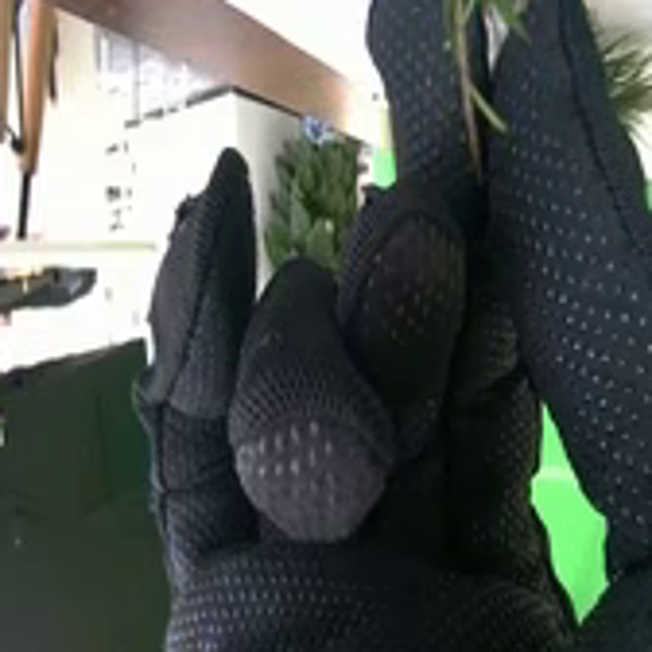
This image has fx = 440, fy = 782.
Input: For my depth test, please say which of the surface at x=122, y=409 and the surface at x=1, y=436 is the farther object.
A: the surface at x=1, y=436 B: the surface at x=122, y=409
Output: B
Input: Camera-to-surface at x=56, y=436 range?
A: 2853 mm B: 642 mm C: 6014 mm D: 1353 mm
Output: B
Input: What's the distance to the surface at x=110, y=483 from the camera position?
A: 462 mm B: 1062 mm C: 701 mm
Output: C
Input: Depth reading at the surface at x=141, y=525?
A: 436 mm B: 739 mm
Output: B
Input: What's the depth to the surface at x=91, y=467?
A: 352 mm B: 677 mm
Output: B
Input: camera to the surface at x=110, y=584 distance pls
A: 316 mm B: 468 mm C: 692 mm D: 214 mm
Output: C
